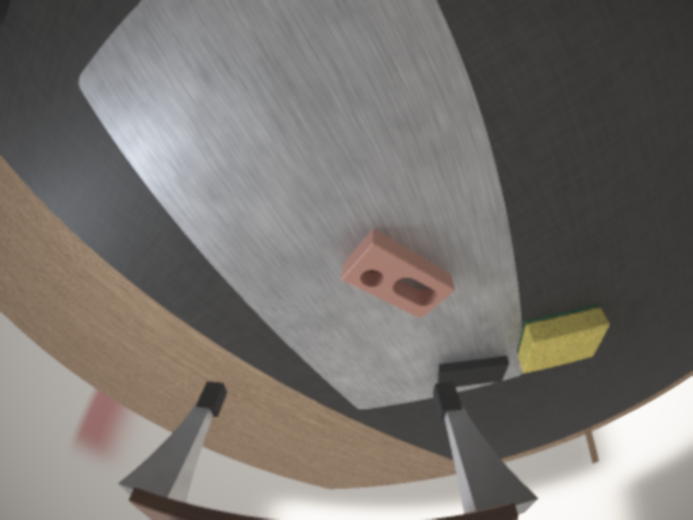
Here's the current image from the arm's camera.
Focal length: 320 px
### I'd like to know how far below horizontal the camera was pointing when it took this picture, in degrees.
50

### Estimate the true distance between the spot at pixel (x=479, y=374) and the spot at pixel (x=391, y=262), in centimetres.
24.6

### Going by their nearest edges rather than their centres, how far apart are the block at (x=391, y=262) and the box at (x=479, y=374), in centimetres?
12.9

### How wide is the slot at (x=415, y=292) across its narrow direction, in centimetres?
2.5

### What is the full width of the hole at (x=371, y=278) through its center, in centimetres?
2.1

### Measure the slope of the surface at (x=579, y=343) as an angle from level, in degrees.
0

